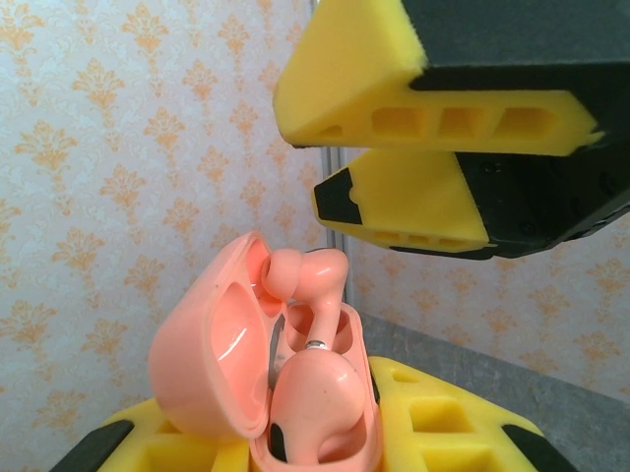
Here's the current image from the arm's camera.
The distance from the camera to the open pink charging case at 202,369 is 0.059 m.
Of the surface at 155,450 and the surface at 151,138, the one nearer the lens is the surface at 155,450.
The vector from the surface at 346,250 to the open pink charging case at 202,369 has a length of 0.794 m.
